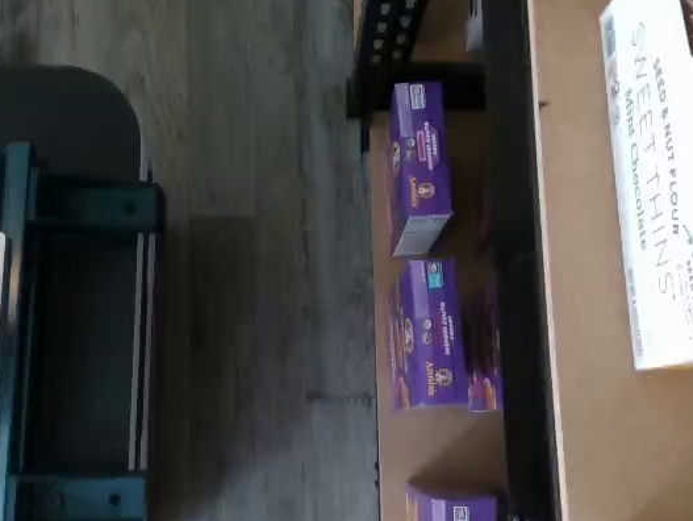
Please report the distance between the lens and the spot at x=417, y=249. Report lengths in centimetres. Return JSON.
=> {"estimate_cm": 94.2}
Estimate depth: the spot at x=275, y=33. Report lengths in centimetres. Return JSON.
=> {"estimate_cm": 112.7}
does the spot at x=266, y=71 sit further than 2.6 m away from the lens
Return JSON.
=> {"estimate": false}
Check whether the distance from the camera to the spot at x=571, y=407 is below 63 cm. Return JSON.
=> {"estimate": true}
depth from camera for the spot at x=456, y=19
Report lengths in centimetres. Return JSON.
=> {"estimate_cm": 103.5}
